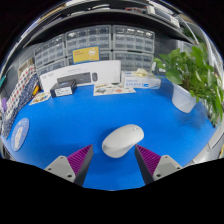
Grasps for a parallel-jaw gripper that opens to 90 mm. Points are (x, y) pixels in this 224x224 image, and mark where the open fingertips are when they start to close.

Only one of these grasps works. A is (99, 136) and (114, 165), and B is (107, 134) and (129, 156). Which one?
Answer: B

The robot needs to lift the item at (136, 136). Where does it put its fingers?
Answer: [[111, 131], [134, 152]]

